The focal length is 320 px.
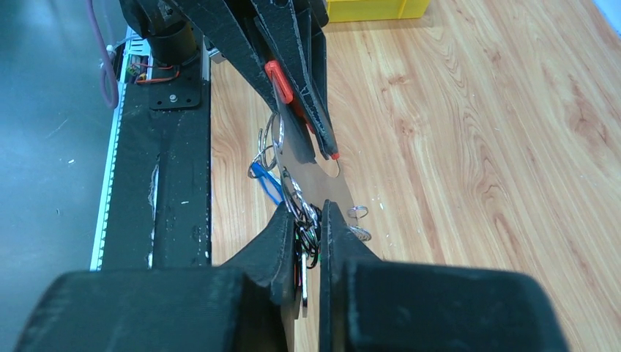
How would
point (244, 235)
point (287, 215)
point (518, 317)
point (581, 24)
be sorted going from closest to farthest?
1. point (518, 317)
2. point (287, 215)
3. point (244, 235)
4. point (581, 24)

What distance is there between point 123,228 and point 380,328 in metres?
0.406

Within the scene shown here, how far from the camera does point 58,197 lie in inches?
14.93

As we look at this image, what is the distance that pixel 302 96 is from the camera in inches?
6.03

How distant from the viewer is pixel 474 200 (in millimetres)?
407

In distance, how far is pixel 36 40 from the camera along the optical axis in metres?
0.480

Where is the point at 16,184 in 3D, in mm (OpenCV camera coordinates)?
(-358, 13, 383)

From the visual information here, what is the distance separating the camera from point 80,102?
1.436ft

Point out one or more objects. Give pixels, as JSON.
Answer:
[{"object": "key", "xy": [306, 233]}]

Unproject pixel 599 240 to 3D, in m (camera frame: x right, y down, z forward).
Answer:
(0.367, 0.084, 0.391)

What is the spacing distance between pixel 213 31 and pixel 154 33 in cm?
30.6

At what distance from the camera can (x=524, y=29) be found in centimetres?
54.8

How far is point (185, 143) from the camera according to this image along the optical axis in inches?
16.49

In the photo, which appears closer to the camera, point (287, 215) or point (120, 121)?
point (287, 215)

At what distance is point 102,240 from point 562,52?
747mm

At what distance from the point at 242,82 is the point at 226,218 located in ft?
0.693

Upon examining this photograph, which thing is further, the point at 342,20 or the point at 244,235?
the point at 342,20

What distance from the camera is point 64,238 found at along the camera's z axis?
35.9 centimetres
